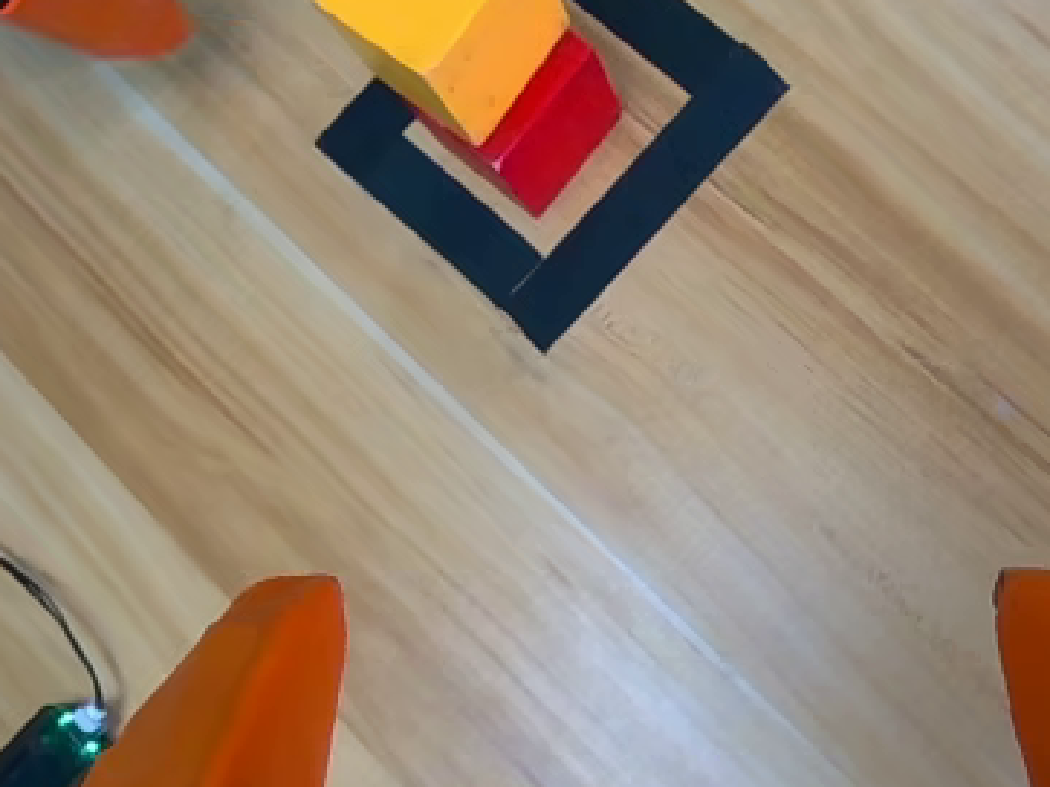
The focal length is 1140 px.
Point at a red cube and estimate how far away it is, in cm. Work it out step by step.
Location: (565, 111)
Edges: (475, 166), (592, 49)
Size in pixels = √((592 − 475)² + (166 − 49)²) = 165 px
Actual size ≈ 4.2 cm
Distance = focal length × actual size ÷ size in pixels = 1140 × 4.2 ÷ 165 = 29.0 cm
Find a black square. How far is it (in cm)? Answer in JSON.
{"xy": [542, 290], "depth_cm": 33.0}
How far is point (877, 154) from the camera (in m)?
0.31
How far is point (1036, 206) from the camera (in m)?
0.30
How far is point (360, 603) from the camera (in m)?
0.34
